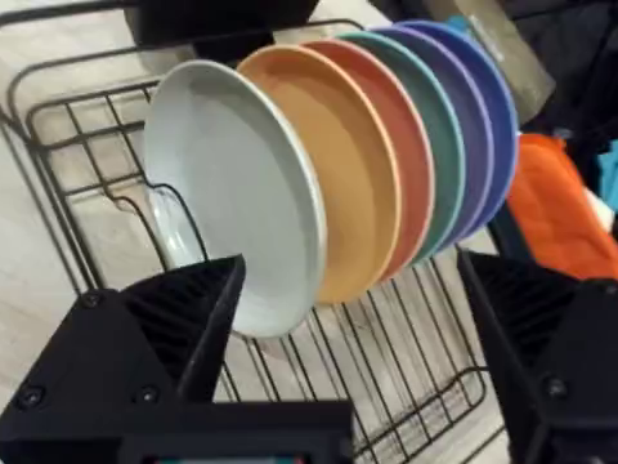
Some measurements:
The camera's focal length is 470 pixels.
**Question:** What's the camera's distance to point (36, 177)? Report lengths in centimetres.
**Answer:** 34.7

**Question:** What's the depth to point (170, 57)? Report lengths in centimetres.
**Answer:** 39.7

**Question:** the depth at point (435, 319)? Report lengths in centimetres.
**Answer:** 45.8

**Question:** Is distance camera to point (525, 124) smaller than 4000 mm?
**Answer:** yes

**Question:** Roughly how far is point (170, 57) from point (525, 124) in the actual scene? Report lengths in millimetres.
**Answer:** 1772

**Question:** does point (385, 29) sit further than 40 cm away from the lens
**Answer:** no

